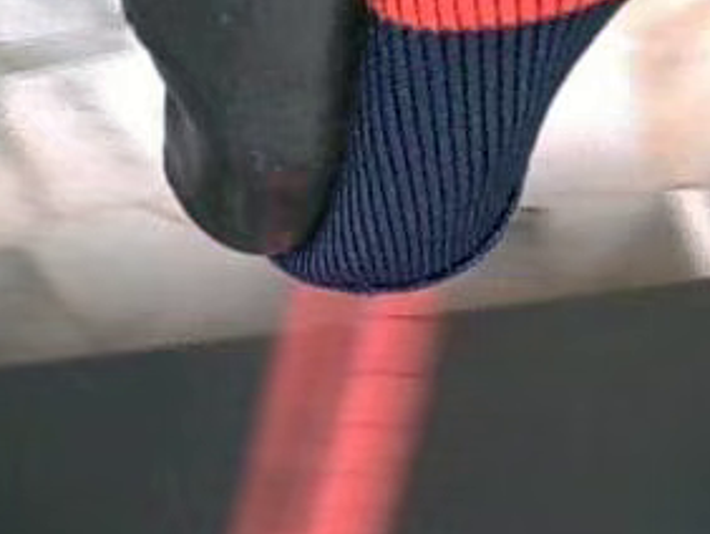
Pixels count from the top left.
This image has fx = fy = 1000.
Depth-wise, how much farther is the point at <665, 142> than the point at <351, 149> (cm)?
The depth of the point at <665, 142> exceeds that of the point at <351, 149> by 92.5 centimetres.

How far does the camera sit from the point at <424, 89> (cm)?
The distance from the camera to the point at <424, 89> is 7.1 centimetres.

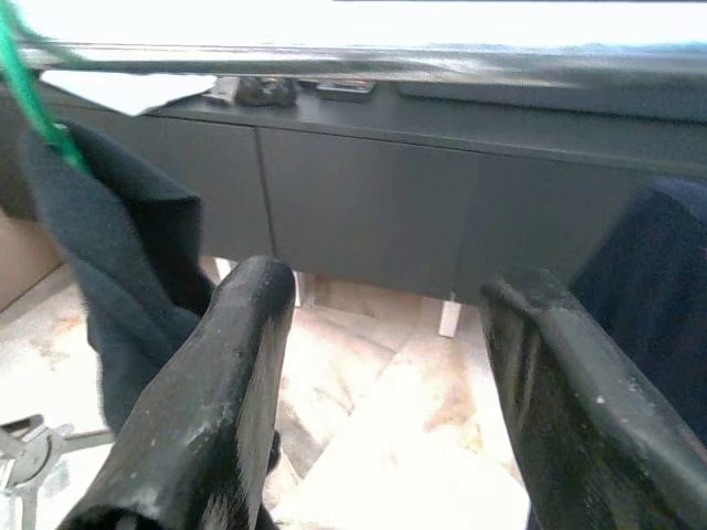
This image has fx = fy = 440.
Depth-wise, how much farther is the point at <336, 360> than the point at <241, 384> (cm)?
The depth of the point at <336, 360> exceeds that of the point at <241, 384> by 94.0 centimetres.

How far does the camera sit from the point at <445, 473> (cm)?
The distance from the camera to the point at <445, 473> is 81.1 centimetres.

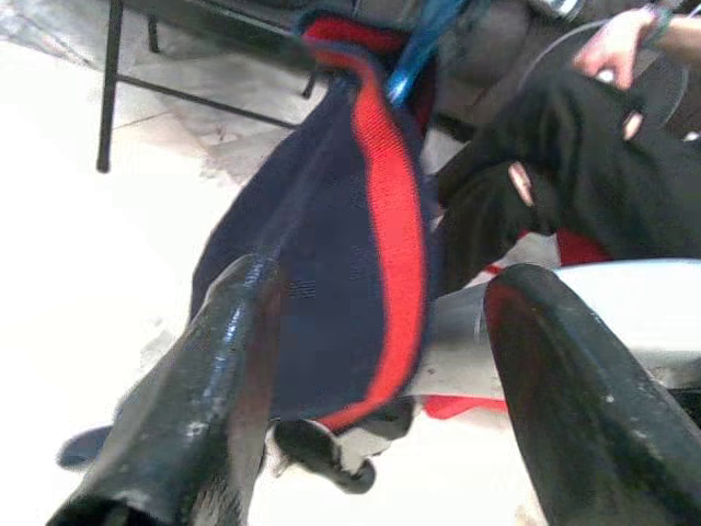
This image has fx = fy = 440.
How far does the camera sit from the point at <35, 133> (cm)?
The distance from the camera to the point at <35, 133> is 82.8 centimetres.

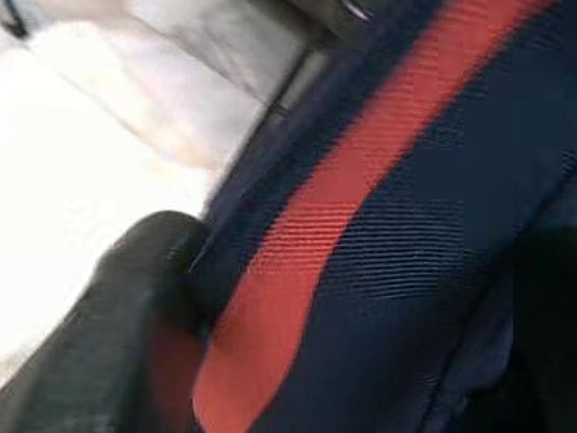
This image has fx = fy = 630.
How far does the camera sit from the point at <194, 298> (cm)?
The distance from the camera to the point at <194, 298> is 8.6 centimetres.

